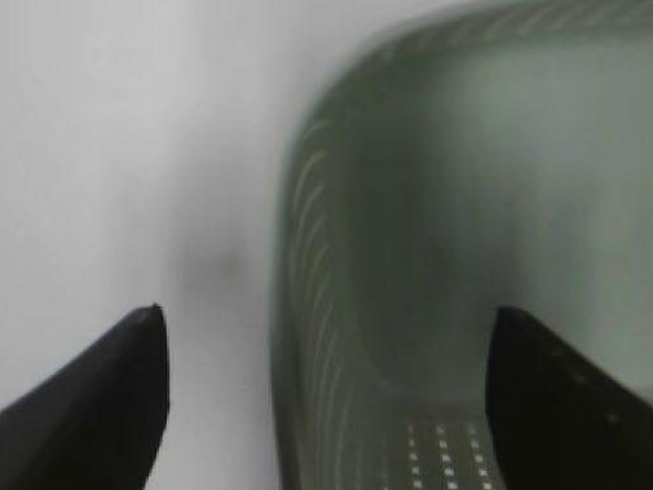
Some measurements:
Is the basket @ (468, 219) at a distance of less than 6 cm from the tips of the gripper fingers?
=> No.
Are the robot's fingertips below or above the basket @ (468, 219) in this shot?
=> Below.
